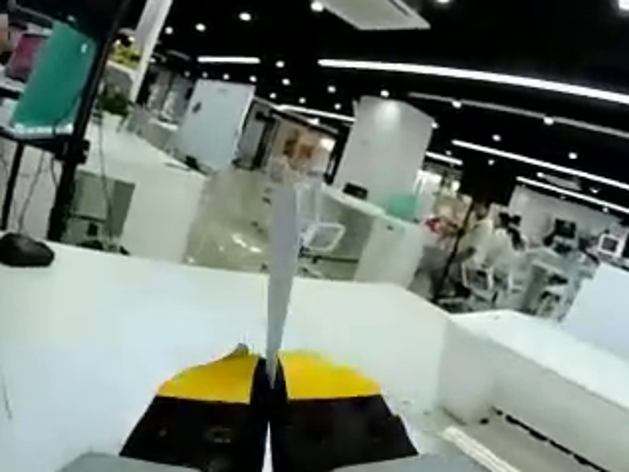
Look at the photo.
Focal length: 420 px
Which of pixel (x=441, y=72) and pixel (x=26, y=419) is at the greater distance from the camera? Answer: pixel (x=441, y=72)
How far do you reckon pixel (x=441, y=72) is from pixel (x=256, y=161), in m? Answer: roughly 2.60 m
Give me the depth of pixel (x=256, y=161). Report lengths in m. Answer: roughly 5.35 m
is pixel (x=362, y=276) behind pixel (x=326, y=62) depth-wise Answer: nope
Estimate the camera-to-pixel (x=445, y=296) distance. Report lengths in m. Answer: roughly 4.28 m
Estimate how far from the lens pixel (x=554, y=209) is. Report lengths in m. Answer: roughly 5.47 m
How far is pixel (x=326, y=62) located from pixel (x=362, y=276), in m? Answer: roughly 2.74 m
